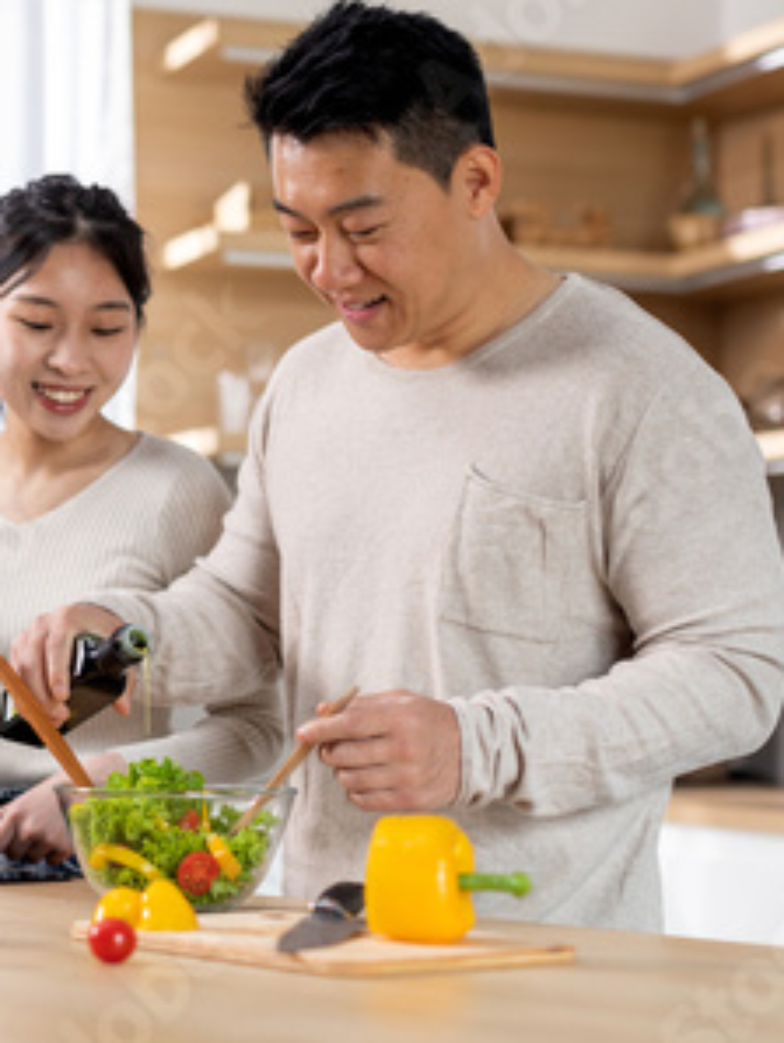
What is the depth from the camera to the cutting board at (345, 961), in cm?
148.6
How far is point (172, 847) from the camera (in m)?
1.71
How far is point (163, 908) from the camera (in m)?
1.62
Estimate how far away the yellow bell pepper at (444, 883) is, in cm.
153.8
